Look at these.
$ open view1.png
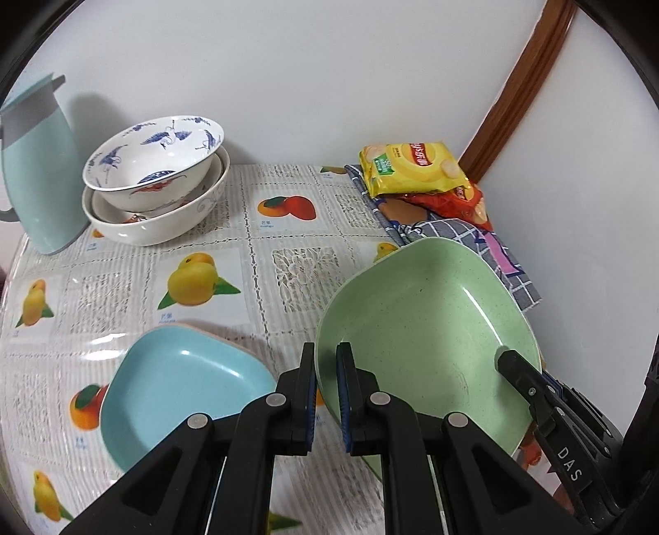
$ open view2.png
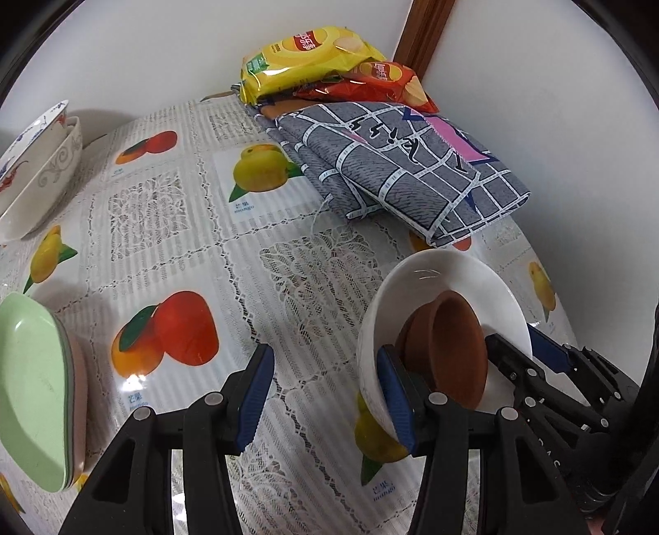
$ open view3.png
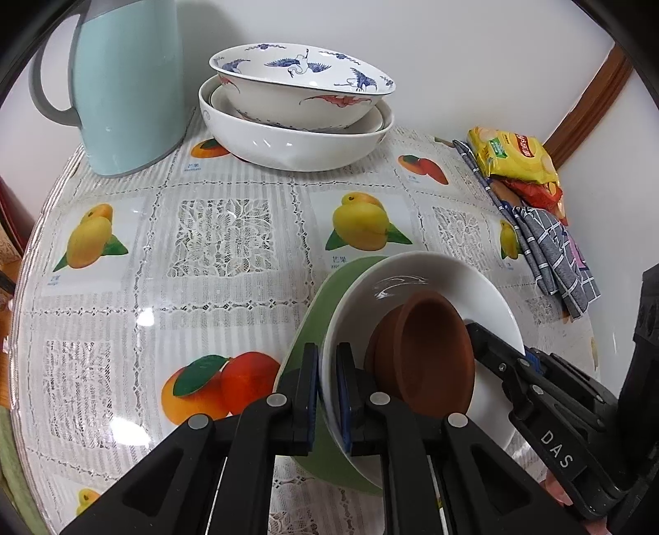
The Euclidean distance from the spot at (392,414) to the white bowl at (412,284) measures 77 mm.
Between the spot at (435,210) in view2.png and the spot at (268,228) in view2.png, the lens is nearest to the spot at (435,210) in view2.png.
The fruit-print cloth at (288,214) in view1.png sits 336 mm from the camera.
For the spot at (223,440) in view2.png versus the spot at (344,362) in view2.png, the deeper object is the spot at (344,362) in view2.png.
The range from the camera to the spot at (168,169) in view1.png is 275 mm.
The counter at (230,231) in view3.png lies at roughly 182 mm from the camera.
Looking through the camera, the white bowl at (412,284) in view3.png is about 128 mm away.
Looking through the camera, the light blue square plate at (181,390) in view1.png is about 178 mm away.
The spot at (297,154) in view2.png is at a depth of 217 mm.
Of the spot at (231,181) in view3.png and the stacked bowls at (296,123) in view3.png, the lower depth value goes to the stacked bowls at (296,123) in view3.png.
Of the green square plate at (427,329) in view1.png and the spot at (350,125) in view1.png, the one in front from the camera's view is the green square plate at (427,329) in view1.png.
